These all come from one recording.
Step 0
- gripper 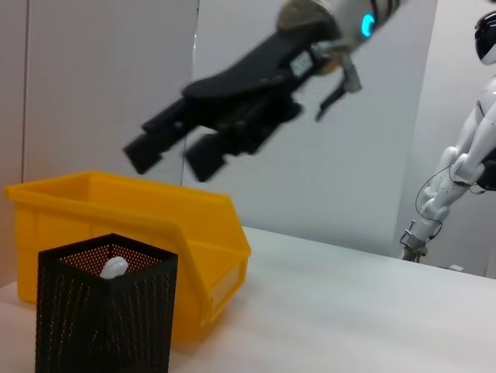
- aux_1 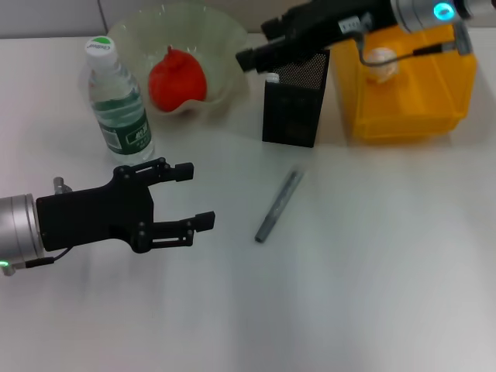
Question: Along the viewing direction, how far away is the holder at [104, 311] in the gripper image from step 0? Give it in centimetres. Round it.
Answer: 31

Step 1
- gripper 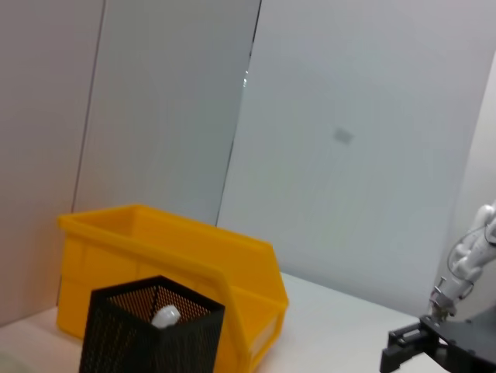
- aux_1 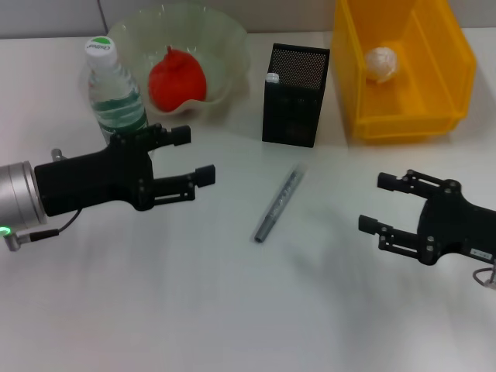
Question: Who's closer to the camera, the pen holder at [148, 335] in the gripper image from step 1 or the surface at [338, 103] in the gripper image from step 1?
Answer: pen holder at [148, 335] in the gripper image from step 1

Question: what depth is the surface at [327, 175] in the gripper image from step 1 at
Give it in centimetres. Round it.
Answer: 84

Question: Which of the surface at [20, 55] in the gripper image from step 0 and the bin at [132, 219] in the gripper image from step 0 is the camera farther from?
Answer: surface at [20, 55] in the gripper image from step 0

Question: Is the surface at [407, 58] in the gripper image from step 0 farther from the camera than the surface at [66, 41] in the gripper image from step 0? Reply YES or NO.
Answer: YES.

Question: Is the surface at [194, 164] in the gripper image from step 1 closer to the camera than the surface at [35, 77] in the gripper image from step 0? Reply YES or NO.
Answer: NO.

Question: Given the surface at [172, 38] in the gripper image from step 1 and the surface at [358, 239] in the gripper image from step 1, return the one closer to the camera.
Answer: surface at [172, 38] in the gripper image from step 1

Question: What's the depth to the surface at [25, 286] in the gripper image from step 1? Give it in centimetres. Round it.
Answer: 49

